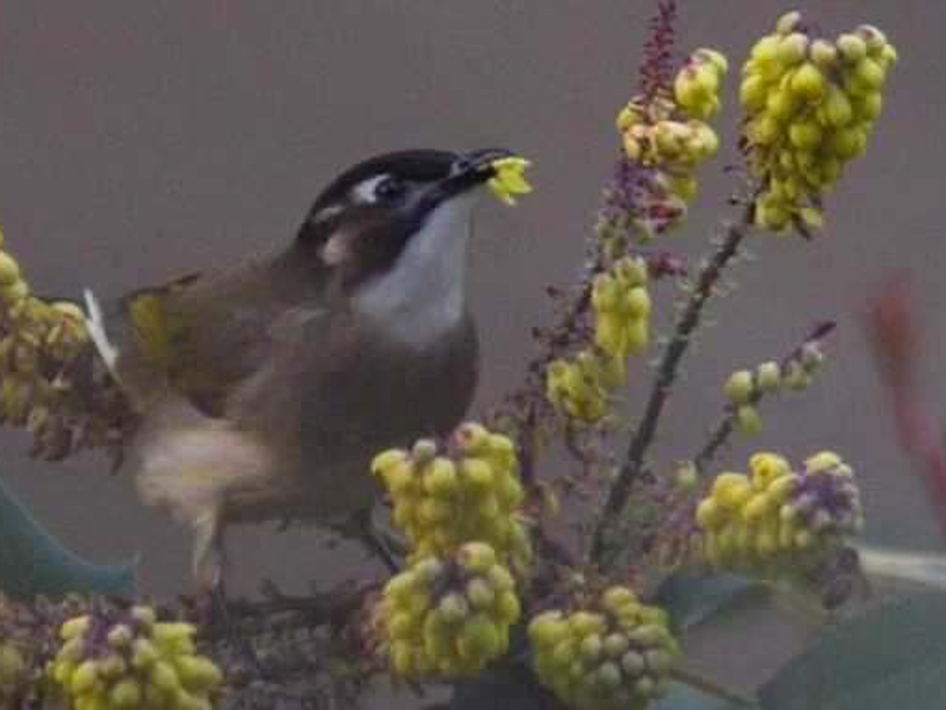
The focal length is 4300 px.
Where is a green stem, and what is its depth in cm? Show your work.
Pixel: (670, 370)
Opposite edges: (591, 556), (751, 199)
Span in the image = √((751 - 591)² + (556 - 199)²) = 391 px
Actual span ≈ 7.7 cm
Depth = focal length · actual span / span in the image = 4300 · 7.7 / 391 = 84.7 cm
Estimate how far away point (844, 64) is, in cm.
81.2
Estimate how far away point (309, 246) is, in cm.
124.1
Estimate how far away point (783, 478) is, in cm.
83.6
